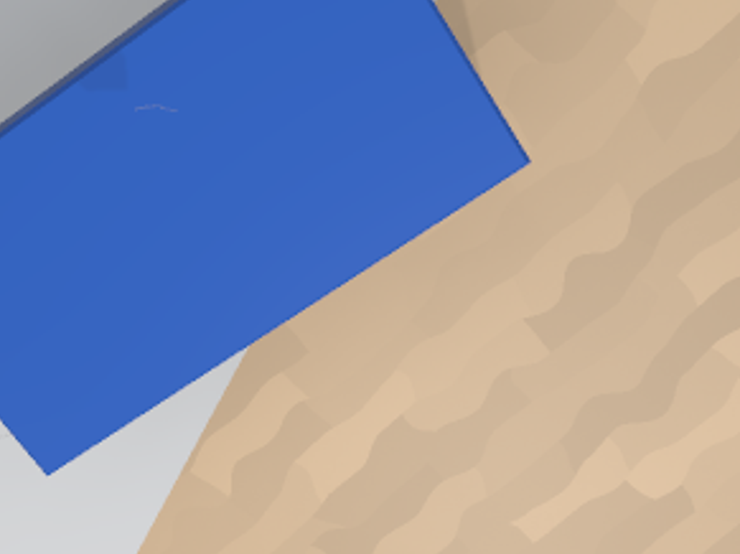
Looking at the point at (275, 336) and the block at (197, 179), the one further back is the point at (275, 336).
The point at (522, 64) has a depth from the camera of 233 millimeters.
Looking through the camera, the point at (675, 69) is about 236 millimeters away.
